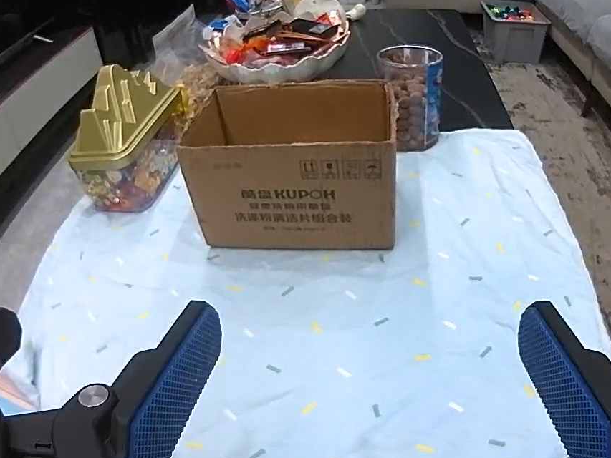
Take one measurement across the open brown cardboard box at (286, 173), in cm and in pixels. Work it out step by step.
Physical size ≈ 20.8 cm
Edges: (286, 249), (288, 84)
Size in the image = √((288 − 286)² + (249 − 84)²) = 165 px
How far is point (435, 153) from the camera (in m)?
0.67
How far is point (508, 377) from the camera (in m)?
0.38
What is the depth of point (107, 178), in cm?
55.2
